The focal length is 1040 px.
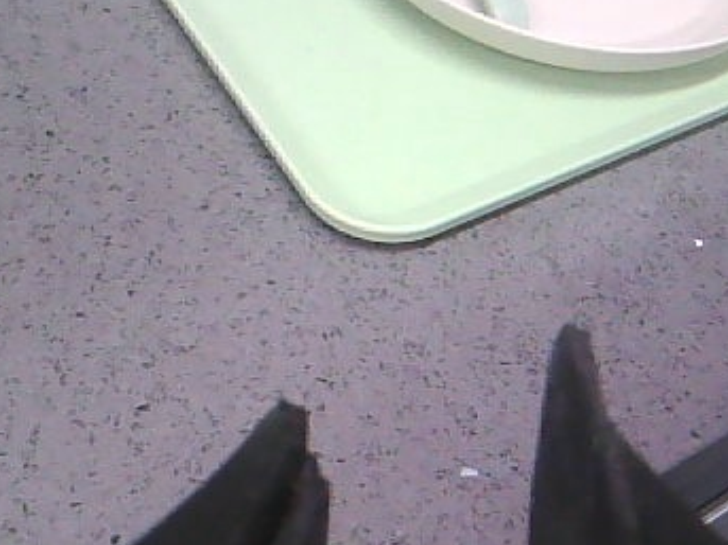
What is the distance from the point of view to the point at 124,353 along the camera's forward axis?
33.6cm

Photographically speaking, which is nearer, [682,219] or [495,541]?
[495,541]

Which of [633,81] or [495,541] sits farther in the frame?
[633,81]

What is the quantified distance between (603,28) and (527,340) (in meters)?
0.172

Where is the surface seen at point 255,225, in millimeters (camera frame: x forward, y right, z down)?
(372, -38, -17)

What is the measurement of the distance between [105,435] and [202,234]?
81mm

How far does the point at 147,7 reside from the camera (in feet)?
1.428

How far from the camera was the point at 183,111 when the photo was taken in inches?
15.81

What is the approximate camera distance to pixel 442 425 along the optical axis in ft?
1.085

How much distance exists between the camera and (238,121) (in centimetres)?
40.1

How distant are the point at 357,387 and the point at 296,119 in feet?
0.388

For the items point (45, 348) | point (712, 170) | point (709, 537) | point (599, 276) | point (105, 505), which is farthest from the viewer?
point (712, 170)

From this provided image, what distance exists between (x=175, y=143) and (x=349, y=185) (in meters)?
0.067

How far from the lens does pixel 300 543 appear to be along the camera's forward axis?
0.355ft

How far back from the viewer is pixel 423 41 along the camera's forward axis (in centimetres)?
43.7

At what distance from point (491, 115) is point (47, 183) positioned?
0.169m

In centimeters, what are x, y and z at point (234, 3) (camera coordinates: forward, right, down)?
(44.0, -5.4, -11.3)

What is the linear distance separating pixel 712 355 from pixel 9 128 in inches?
10.38

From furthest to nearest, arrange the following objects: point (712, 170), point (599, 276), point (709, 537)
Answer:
point (712, 170) → point (599, 276) → point (709, 537)

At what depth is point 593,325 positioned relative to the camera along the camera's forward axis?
1.178 feet

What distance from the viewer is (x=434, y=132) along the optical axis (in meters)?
0.406

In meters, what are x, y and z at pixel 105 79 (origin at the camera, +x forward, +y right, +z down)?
(0.408, -0.098, -0.074)

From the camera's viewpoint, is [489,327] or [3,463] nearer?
[3,463]
